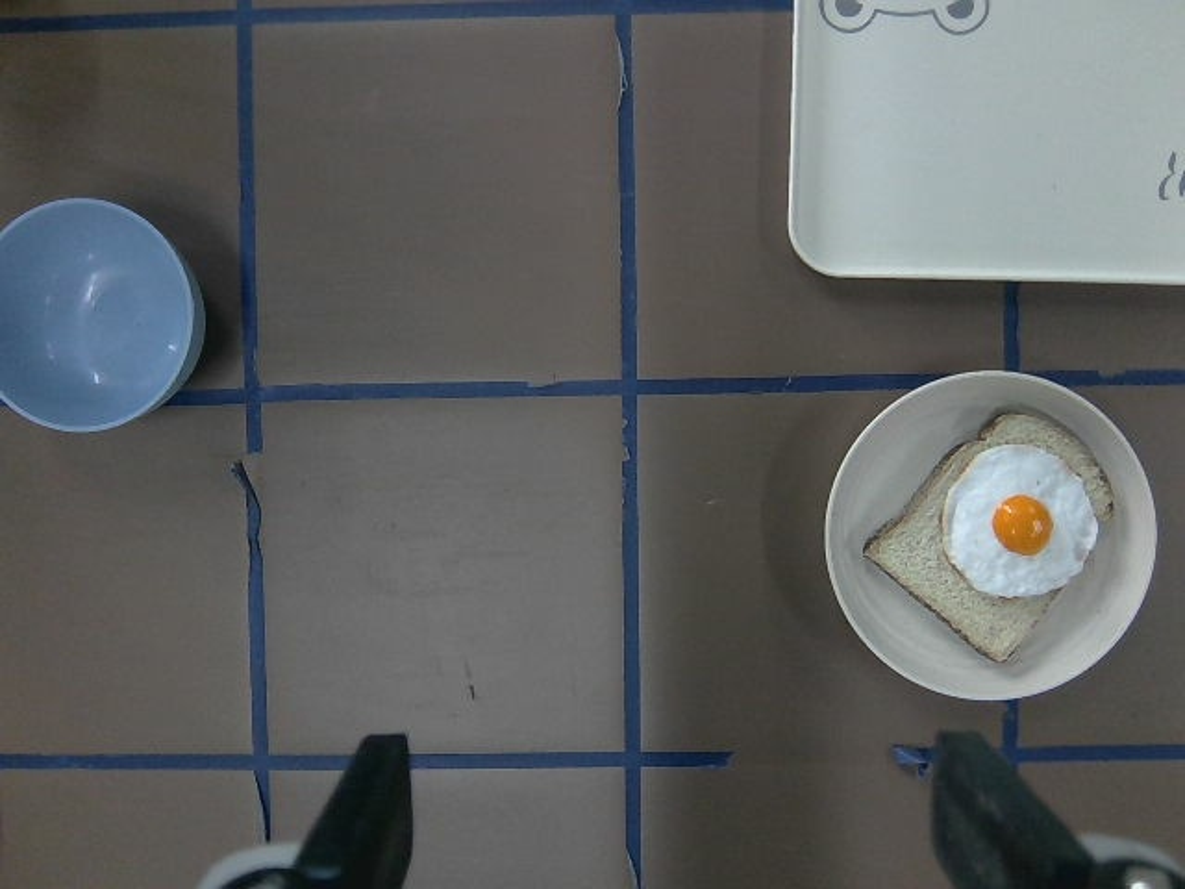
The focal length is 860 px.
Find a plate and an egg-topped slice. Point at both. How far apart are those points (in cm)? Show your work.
Plate: at (939, 415), depth ≈ 52.8 cm
Egg-topped slice: at (1019, 517), depth ≈ 50.8 cm
Offset across the image ≈ 7.3 cm
Depth offset = 52.8 - 50.8 = 2.0 cm
Straight-line distance = √(offset across the image² + depth offset²) = √(7.3² + 2.0²) = 7.6 cm
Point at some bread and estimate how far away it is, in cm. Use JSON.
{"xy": [908, 550], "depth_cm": 52.1}
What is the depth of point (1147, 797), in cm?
54.3
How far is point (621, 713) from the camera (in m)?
0.547
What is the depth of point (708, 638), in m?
0.545
